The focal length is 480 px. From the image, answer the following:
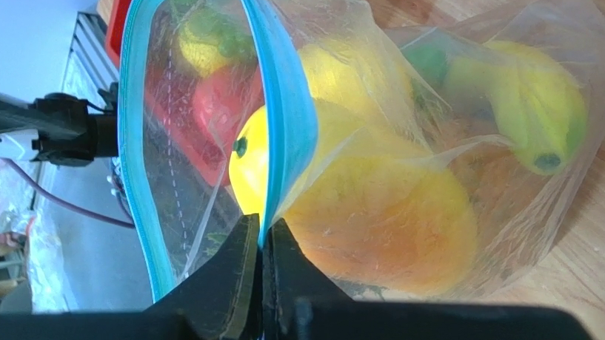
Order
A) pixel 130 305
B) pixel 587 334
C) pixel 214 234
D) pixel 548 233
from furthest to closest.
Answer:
pixel 130 305 → pixel 548 233 → pixel 214 234 → pixel 587 334

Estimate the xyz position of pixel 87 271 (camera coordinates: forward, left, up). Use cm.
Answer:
(85.0, 40.0, -18.9)

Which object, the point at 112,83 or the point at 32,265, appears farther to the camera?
the point at 32,265

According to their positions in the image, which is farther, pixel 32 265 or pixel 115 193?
pixel 32 265

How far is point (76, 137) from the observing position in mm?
579

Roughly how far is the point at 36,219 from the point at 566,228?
91.7 centimetres

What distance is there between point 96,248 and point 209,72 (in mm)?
734

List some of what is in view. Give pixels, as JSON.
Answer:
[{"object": "zipper", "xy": [283, 96]}]

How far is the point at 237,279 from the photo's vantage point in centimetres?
9.4

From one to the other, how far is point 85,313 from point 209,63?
155 mm

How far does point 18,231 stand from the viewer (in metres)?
1.032

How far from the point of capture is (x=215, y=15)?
17.4 cm

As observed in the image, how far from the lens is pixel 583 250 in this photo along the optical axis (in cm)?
29.1

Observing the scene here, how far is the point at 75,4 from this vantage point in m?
0.818

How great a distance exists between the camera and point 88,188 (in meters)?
0.829

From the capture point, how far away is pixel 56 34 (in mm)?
834

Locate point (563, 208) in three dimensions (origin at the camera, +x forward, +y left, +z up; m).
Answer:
(0.292, -0.151, -0.022)

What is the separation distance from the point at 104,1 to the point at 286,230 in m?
0.766
